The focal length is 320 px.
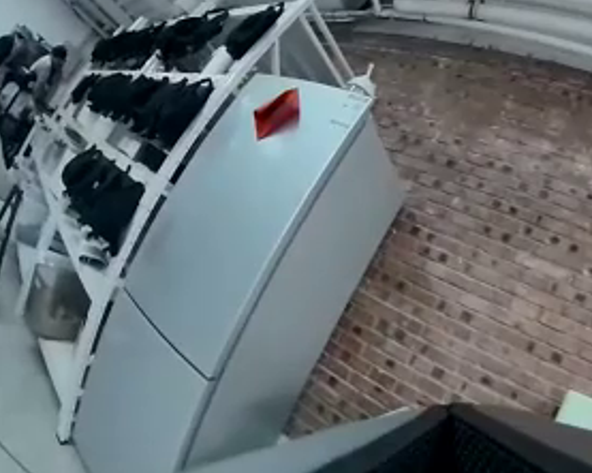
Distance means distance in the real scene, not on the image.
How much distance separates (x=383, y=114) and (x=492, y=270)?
3.312ft

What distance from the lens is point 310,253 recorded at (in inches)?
37.76

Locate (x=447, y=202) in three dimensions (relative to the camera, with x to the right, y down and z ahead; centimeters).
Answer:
(61.4, -15.1, 123.7)

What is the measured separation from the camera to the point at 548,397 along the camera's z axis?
0.772m

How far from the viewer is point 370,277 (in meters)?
1.314

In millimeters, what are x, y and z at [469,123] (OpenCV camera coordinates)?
(766, -553, 1316)

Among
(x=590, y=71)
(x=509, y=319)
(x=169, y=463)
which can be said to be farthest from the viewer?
(x=590, y=71)

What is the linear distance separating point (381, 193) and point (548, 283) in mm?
701

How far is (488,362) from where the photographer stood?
0.934 meters

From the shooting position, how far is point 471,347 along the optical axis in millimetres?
988

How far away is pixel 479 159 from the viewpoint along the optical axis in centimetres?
122.1

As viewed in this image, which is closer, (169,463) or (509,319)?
(169,463)

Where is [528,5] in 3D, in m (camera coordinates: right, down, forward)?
(0.988, -1.168, 1.087)

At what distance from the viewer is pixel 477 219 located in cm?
113.5

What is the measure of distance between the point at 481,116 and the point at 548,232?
0.667 meters

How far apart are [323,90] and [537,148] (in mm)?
934

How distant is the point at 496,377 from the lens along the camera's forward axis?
899mm

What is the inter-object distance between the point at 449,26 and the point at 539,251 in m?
1.445

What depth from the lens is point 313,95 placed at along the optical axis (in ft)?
3.163

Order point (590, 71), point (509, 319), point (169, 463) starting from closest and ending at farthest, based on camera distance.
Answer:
point (169, 463)
point (509, 319)
point (590, 71)

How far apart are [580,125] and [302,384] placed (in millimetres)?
1633

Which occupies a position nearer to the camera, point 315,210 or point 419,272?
point 315,210
